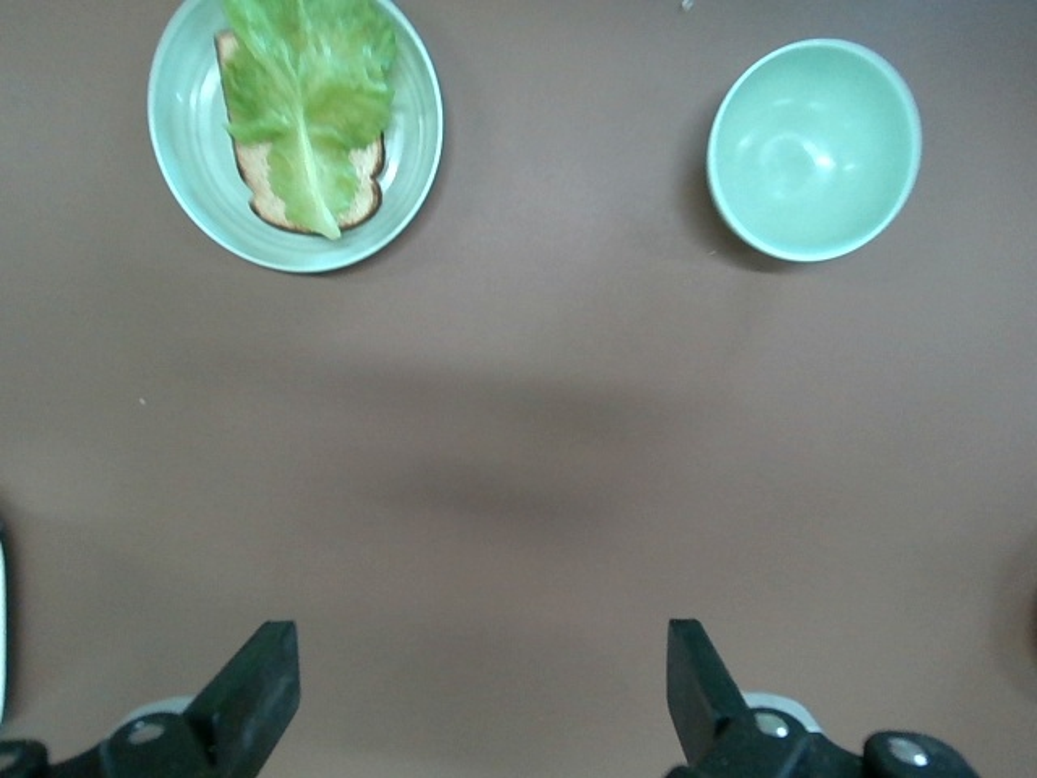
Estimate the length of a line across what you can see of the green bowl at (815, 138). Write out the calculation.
True size ≈ 13.4 cm
Edges: (741, 76), (886, 222)
Apparent size = sqrt((886 - 741)^2 + (222 - 76)^2) = 206 px
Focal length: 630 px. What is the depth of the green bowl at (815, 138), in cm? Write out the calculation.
Depth = focal length * true size / apparent size = 630 * 13.4 / 206 = 41.0 cm
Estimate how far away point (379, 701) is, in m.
0.53
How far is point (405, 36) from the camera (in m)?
0.42
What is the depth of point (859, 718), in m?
0.53
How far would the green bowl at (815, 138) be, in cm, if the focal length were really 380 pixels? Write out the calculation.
Depth = focal length * true size / apparent size = 380 * 13.4 / 206 = 24.7 cm
